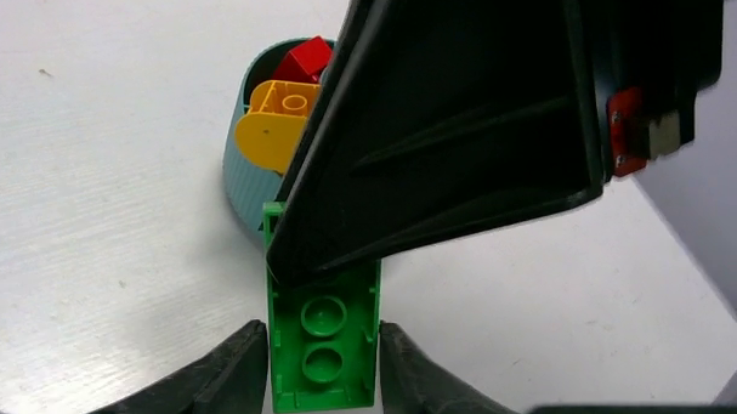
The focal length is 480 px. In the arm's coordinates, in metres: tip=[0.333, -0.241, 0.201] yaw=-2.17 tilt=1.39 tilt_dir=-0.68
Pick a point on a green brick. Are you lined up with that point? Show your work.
Green brick: at (322, 325)
Going straight down, the gripper lands at: (322, 332)
Gap right in the picture ≈ -0.004 m
Gap up in the picture ≈ -0.003 m
Picture right, in the arm's axes = (cos(yaw), sin(yaw)) = (cos(-2.17), sin(-2.17)) = (-0.564, -0.826)
Picture up, in the arm's axes = (-sin(yaw), cos(yaw)) = (0.826, -0.564)
Move = gap right × picture right + gap up × picture up = -0.004 × (-0.564, -0.826) + (-0.003) × (0.826, -0.564) = (0.000, 0.005) m
Target = tip + move = (0.333, -0.241) + (0.000, 0.005) = (0.333, -0.236) m
Distance to move = √(0.000² + 0.005²) = 0.005 m
Lined up (within 0.02 m)? 0.005 < 0.02, so yes
